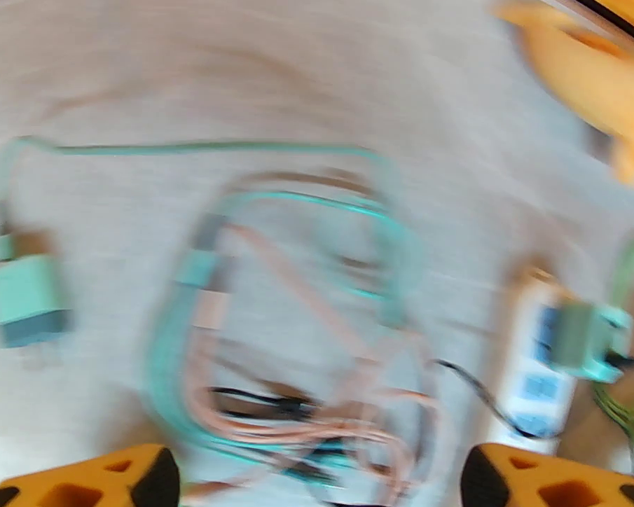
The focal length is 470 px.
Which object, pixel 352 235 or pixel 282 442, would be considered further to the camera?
pixel 352 235

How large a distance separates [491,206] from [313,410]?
0.552 feet

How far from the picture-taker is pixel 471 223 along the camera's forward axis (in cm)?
28.6

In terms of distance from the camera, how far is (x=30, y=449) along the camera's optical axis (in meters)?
0.227

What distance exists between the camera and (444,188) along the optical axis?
285 mm

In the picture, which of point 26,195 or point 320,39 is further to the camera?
point 320,39

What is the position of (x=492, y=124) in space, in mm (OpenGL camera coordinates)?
(121, 87, -298)

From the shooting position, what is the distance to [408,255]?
0.907 feet

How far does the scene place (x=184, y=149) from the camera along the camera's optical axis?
0.852 ft

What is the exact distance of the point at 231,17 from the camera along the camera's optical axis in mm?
272

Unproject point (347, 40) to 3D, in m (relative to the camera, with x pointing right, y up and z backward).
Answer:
(0.020, 0.138, -0.284)

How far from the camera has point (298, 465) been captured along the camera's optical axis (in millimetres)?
253

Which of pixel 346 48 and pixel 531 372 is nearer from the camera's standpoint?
pixel 531 372

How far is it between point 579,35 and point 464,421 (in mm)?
290

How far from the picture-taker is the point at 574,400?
291 mm

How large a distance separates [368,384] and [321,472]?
6.0 cm

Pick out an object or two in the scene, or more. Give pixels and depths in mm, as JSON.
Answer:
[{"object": "strip", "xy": [536, 372], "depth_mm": 254}]

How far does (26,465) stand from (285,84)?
0.292 m
